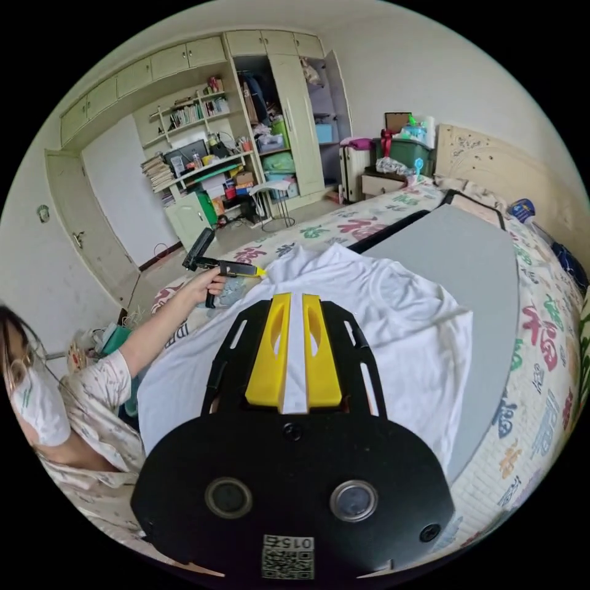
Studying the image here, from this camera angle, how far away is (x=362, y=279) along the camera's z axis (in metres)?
0.483

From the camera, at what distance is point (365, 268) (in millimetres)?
513

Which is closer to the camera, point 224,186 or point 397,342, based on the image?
point 397,342

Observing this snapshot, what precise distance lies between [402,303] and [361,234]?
1.488 feet

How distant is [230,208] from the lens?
278.9 centimetres

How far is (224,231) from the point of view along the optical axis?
3.004 m

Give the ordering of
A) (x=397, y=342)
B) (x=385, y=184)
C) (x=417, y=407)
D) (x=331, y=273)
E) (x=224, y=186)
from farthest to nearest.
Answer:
(x=224, y=186) > (x=385, y=184) > (x=331, y=273) > (x=397, y=342) > (x=417, y=407)

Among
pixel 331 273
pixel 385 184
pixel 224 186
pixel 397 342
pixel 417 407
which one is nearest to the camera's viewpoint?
pixel 417 407

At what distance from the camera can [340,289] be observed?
1.559 feet

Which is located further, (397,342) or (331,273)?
(331,273)

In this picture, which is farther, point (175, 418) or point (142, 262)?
point (142, 262)

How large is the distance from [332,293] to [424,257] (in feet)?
1.316

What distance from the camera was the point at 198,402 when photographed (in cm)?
32.2

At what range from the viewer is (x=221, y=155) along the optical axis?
2079mm

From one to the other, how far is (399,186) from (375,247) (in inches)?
63.89

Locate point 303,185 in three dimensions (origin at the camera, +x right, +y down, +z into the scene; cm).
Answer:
(21.2, -206.9, 273.6)

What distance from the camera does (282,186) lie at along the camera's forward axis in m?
2.010

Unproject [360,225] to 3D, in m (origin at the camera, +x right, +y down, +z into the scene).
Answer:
(0.352, -0.377, 0.799)

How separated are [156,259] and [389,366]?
13.449 ft

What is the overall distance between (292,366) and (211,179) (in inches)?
125.40

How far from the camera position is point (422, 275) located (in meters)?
0.458

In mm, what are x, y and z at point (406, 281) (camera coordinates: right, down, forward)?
(334, -53, 439)

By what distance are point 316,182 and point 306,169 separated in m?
0.334
